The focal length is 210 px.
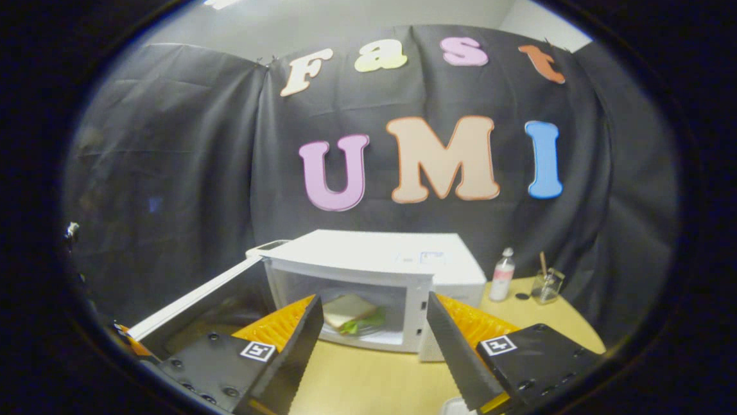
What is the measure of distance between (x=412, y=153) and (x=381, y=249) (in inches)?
15.90

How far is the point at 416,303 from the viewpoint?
0.30 m

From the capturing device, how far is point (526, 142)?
518mm

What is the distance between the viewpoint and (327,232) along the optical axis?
59.1 centimetres

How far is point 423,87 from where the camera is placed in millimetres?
612

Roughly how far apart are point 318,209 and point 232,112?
721 millimetres

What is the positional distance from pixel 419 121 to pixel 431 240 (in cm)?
45.4

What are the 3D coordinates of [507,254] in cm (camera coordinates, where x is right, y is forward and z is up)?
(40.6, 48.7, -15.5)

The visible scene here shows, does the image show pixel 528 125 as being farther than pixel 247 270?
Yes

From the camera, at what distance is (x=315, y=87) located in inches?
29.07

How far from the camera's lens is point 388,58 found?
0.63 m

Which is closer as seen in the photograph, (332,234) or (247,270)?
(247,270)

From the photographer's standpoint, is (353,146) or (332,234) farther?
(353,146)

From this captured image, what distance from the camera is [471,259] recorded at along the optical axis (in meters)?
0.33

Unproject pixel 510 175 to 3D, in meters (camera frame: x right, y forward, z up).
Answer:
(0.472, 0.559, 0.122)

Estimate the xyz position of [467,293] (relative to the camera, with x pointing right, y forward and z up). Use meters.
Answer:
(0.145, 0.254, -0.144)

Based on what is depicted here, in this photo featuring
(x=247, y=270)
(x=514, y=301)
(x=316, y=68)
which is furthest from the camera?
(x=316, y=68)

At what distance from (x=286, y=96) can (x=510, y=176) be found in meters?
1.02

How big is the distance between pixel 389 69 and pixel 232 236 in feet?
3.44

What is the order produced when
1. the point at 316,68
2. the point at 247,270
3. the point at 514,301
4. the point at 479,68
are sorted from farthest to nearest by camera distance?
the point at 316,68 > the point at 479,68 > the point at 514,301 > the point at 247,270

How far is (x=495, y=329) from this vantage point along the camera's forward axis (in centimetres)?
7.6

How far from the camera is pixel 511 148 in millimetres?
542

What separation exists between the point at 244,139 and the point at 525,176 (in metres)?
1.21
